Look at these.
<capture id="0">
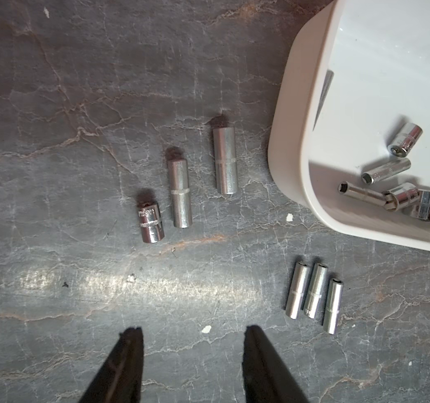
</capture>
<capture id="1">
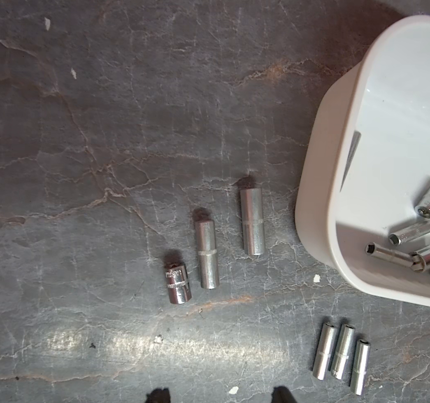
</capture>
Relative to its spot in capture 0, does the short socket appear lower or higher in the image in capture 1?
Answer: Lower.
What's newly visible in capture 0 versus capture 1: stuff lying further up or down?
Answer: Down.
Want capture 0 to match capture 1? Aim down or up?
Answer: Up.
